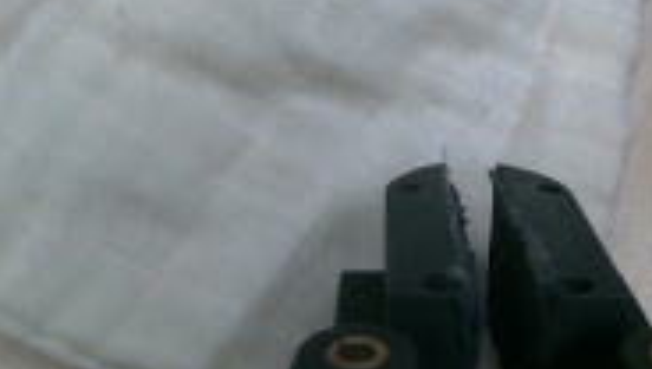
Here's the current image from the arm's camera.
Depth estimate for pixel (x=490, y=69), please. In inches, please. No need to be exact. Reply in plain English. Depth: 4in.
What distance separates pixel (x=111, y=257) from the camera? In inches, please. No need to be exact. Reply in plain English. The depth is 4in.
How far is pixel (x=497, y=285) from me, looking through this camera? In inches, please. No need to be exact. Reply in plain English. Roughly 3in from the viewpoint.
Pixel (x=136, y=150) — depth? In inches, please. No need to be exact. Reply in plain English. Somewhere near 4in.
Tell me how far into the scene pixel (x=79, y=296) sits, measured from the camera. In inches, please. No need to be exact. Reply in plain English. Estimated at 4in.
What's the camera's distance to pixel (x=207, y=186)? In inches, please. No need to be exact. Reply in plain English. Estimated at 4in.
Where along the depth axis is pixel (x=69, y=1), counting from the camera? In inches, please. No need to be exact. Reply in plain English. It's roughly 4in from the lens.
